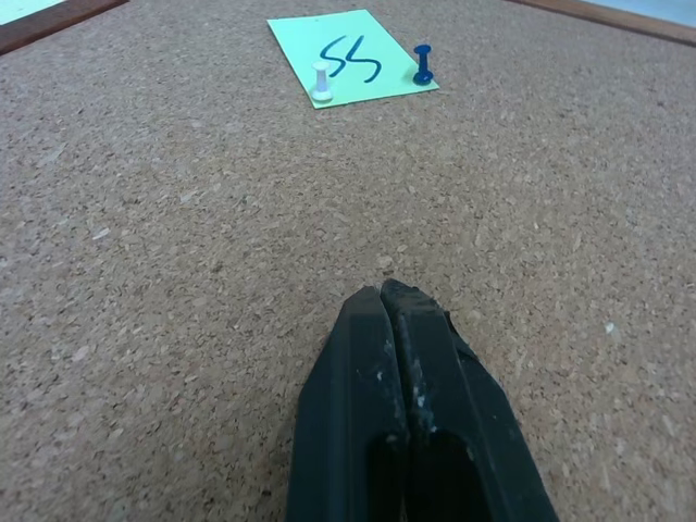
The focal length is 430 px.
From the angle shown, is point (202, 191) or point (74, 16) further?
point (74, 16)

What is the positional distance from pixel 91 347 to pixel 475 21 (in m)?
0.22

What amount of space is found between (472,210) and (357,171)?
0.04m

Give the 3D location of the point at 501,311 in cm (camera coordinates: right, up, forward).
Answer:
(3.8, -1.2, 10.8)

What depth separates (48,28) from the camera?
183 millimetres

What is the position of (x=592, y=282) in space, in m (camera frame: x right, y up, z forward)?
(0.065, -0.005, 0.115)

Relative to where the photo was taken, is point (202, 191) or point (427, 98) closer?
point (202, 191)

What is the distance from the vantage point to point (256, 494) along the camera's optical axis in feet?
0.26

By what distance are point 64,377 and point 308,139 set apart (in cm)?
9.8

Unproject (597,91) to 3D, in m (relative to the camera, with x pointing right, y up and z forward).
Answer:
(0.102, 0.072, 0.175)

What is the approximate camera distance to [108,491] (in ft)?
0.26

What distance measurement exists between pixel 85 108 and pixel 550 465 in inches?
7.02

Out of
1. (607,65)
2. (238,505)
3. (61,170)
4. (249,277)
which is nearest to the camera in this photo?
(238,505)

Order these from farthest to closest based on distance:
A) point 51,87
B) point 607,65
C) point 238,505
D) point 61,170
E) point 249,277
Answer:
point 607,65
point 51,87
point 61,170
point 249,277
point 238,505

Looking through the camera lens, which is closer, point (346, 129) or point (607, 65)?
point (346, 129)

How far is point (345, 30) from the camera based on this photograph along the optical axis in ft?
0.65

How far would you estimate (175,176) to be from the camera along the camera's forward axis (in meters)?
0.13

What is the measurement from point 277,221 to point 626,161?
0.12m

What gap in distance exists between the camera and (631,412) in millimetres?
94

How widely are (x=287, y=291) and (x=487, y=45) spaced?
0.525 feet

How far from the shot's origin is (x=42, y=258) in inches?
4.35

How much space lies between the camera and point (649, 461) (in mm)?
88

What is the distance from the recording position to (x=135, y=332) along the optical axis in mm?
99
